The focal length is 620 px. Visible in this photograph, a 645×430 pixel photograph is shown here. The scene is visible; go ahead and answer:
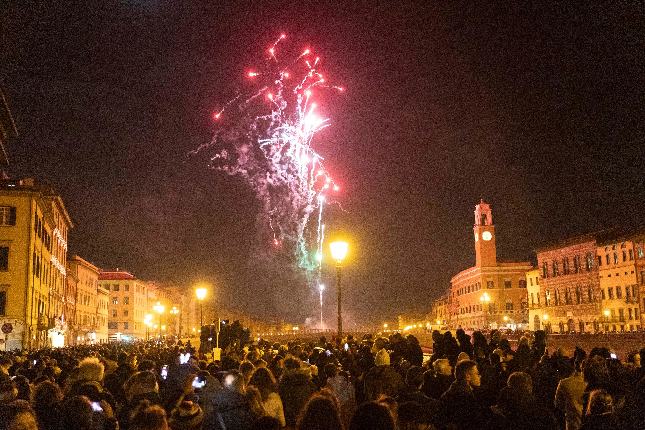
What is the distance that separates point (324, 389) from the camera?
5285mm

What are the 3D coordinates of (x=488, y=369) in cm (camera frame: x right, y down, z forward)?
(227, 211, 854)

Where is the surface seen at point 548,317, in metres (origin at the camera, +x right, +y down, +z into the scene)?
(28.88, 13.11, 79.88)

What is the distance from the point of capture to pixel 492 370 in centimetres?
862

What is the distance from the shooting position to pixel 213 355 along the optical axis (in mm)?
20266

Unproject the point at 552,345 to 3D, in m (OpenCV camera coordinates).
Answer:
(14.81, 8.40, 40.22)

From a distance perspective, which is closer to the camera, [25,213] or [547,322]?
[25,213]

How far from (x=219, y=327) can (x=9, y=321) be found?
25310 millimetres

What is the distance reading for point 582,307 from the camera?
71.1 m

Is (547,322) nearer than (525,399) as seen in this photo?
No

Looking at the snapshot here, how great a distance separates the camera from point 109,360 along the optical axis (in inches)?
429

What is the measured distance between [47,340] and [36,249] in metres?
8.84

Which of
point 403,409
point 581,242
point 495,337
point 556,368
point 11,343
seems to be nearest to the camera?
point 403,409

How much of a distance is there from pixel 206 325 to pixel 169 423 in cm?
2169

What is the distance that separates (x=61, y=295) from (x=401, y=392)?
59.5 meters

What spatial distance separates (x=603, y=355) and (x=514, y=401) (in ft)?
15.8

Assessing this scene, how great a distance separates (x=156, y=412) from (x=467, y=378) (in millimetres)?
3674

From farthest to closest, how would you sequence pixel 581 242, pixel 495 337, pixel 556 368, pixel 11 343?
1. pixel 581 242
2. pixel 11 343
3. pixel 495 337
4. pixel 556 368

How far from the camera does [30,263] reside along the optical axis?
1668 inches

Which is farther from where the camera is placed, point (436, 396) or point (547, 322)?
point (547, 322)

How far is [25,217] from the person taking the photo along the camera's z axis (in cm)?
4247

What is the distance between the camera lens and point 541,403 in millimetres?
8969

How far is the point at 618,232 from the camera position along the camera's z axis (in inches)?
2667
